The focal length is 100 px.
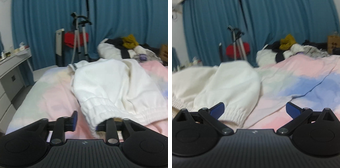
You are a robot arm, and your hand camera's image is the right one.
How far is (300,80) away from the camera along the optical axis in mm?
374

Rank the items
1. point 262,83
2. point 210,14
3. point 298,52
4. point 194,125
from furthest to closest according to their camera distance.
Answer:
point 210,14
point 298,52
point 262,83
point 194,125

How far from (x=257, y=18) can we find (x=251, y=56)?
65.8cm

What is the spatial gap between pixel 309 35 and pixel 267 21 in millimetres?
747

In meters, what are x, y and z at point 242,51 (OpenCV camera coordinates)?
(-0.199, -0.479, 1.359)

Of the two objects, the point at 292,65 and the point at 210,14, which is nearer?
the point at 292,65

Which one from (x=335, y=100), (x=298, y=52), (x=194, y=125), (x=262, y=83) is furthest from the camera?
(x=298, y=52)

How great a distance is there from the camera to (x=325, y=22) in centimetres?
112.1

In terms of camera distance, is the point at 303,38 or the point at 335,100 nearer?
the point at 335,100

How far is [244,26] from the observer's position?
1.411 metres

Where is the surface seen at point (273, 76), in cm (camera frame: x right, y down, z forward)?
(8.4, -3.5, 46.4)

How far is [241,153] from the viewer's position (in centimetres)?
4.1

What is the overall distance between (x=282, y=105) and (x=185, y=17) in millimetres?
2497

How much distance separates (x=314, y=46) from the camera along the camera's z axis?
1173 millimetres

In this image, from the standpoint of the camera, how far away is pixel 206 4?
121.3cm

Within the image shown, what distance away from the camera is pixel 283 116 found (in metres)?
0.235

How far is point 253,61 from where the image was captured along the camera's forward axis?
1.613 metres

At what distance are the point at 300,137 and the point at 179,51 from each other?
7.203 feet

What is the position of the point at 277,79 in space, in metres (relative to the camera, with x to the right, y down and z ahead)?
(0.099, -0.022, 0.444)

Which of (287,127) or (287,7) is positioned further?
(287,7)

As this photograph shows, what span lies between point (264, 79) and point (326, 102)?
0.301 metres

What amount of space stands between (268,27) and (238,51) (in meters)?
0.631

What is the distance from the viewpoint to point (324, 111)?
7.4 cm
